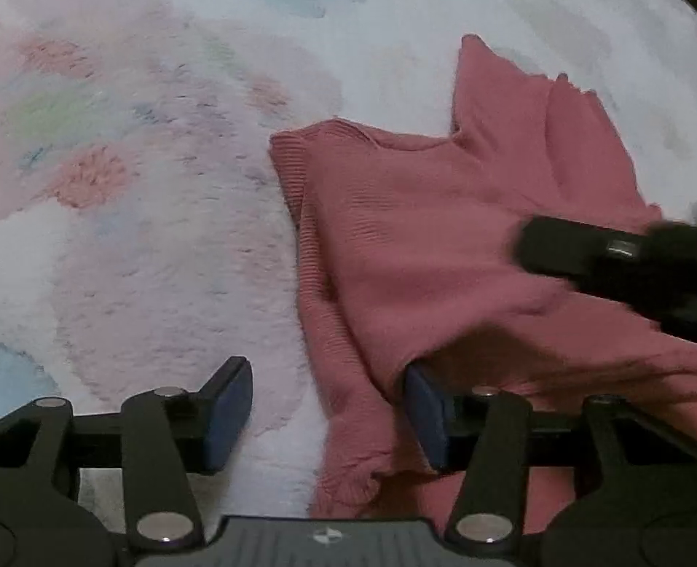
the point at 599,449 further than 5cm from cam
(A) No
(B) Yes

B

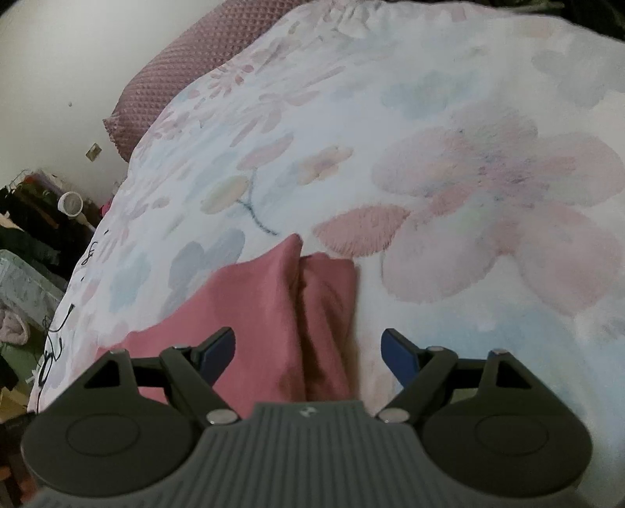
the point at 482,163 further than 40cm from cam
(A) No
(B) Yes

A

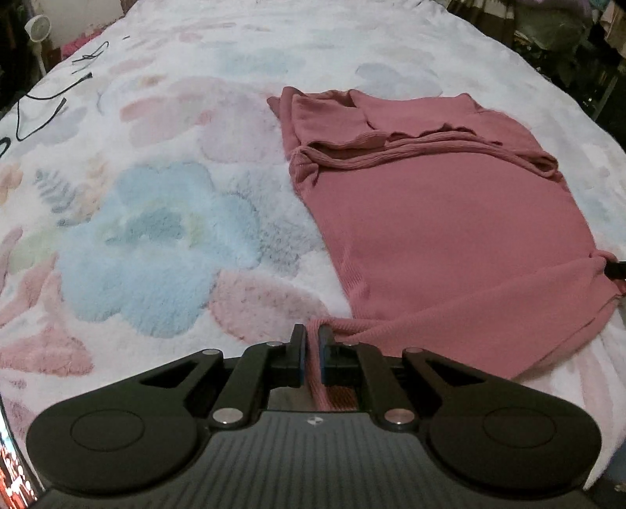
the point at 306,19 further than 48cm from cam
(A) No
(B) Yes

B

